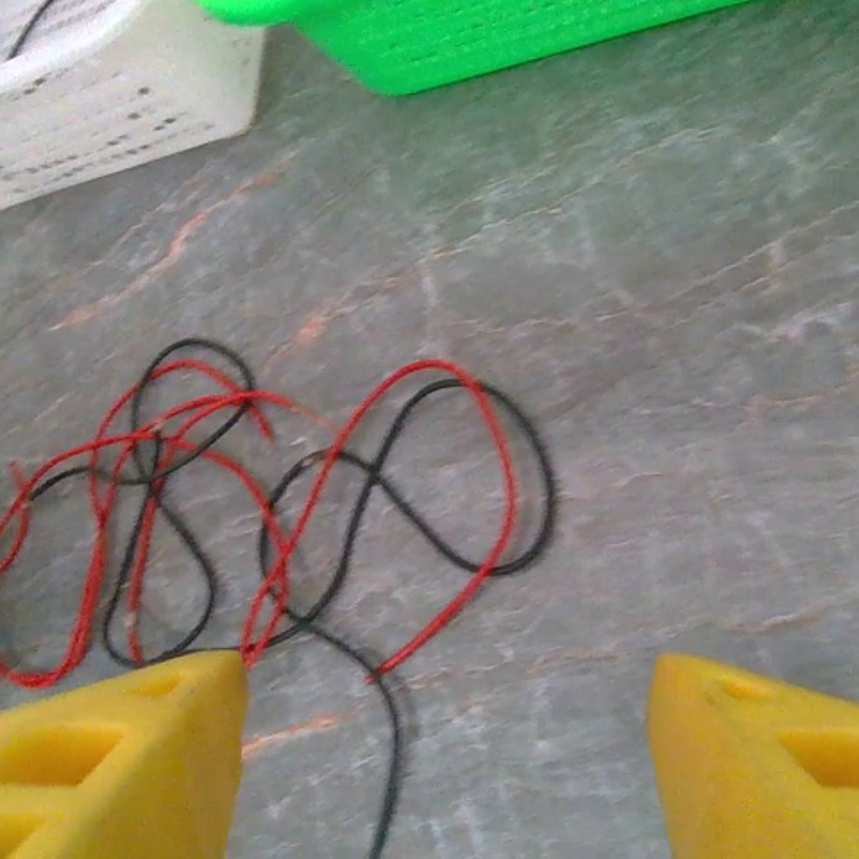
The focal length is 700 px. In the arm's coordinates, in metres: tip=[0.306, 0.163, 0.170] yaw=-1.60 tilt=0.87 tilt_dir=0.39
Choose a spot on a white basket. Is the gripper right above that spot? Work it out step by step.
White basket: at (120, 85)
Spot straight below the gripper: (657, 669)
Error right in the picture ~ -0.197 m
Error up in the picture ~ 0.248 m
Picture right, in the arm's axes = (cos(yaw), sin(yaw)) = (cos(-1.60), sin(-1.60)) = (-0.029, -1.000)
Picture up, in the arm's axes = (-sin(yaw), cos(yaw)) = (1.000, -0.029)
Move = error right * picture right + error up * picture up = -0.197 * (-0.029, -1.000) + 0.248 * (1.000, -0.029) = (0.254, 0.190) m
Goal = tip + move = (0.306, 0.163) + (0.254, 0.190) = (0.560, 0.353) m
Distance to move = sqrt(0.254**2 + 0.190**2) = 0.317 m
Lined up (within 0.02 m)? 0.317 >= 0.02, so no
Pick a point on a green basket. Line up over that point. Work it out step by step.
Green basket: at (407, 45)
Spot straight below the gripper: (657, 669)
Error right in the picture ~ -0.069 m
Error up in the picture ~ 0.243 m
Picture right, in the arm's axes = (cos(yaw), sin(yaw)) = (cos(-1.60), sin(-1.60)) = (-0.029, -1.000)
Picture up, in the arm's axes = (-sin(yaw), cos(yaw)) = (1.000, -0.029)
Move = error right * picture right + error up * picture up = -0.069 * (-0.029, -1.000) + 0.243 * (1.000, -0.029) = (0.245, 0.062) m
Goal = tip + move = (0.306, 0.163) + (0.245, 0.062) = (0.551, 0.225) m
Distance to move = sqrt(0.245**2 + 0.062**2) = 0.253 m
Lined up to begin with (within 0.02 m)? 0.253 >= 0.02, so no
